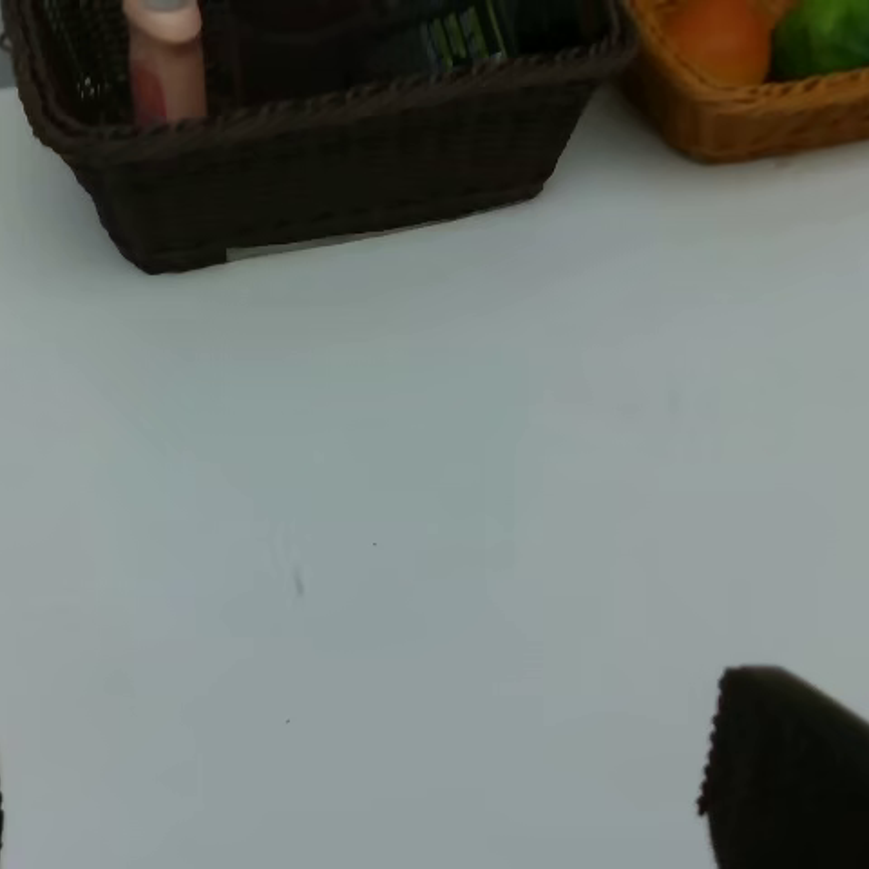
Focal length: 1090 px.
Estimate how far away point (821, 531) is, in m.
0.491
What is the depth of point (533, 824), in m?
0.404
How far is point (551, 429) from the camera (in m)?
0.519
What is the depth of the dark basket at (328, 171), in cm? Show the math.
True span ≈ 26.7 cm
Edge pixels: (37, 136), (569, 136)
Span in the image = 569 - 37 = 532 px
Depth = focal length · true span / span in the image = 1090 · 26.7 / 532 = 54.7 cm
